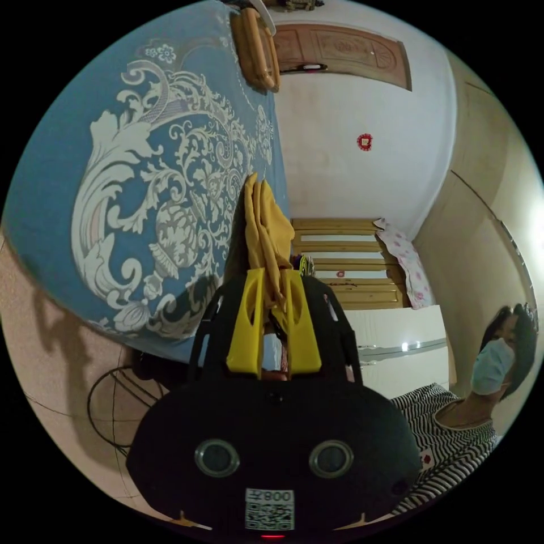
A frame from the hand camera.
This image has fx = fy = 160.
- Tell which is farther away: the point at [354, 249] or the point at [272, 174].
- The point at [354, 249].
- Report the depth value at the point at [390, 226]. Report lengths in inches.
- Roughly 115.3 in.
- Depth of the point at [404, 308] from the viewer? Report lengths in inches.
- Roughly 76.7 in.
